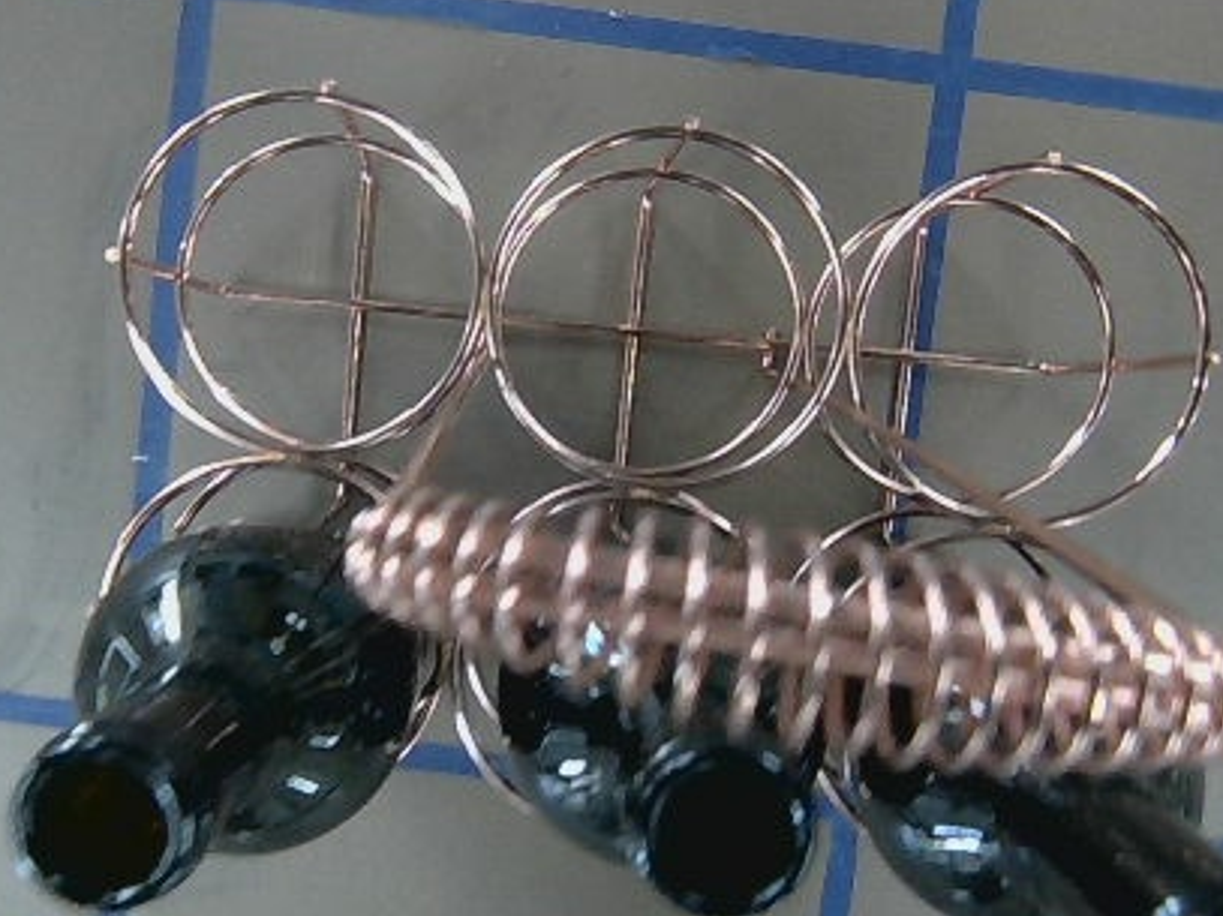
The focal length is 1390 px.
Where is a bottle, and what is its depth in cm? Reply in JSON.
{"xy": [244, 698], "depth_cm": 24.6}
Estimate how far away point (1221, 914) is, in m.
0.203
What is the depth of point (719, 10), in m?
0.433
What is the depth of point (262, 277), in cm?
44.2
